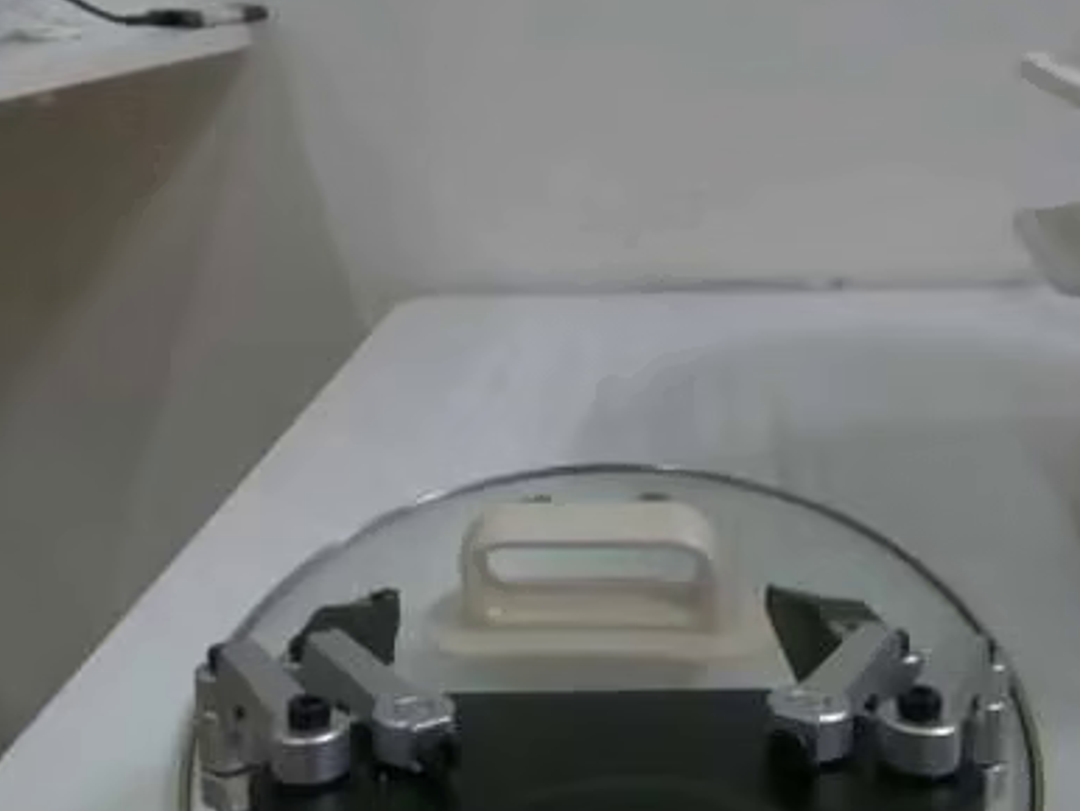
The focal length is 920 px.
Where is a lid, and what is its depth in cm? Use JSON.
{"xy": [762, 538], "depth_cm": 39.4}
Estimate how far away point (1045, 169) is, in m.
0.620
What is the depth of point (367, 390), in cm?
57.2
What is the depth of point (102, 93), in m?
0.703
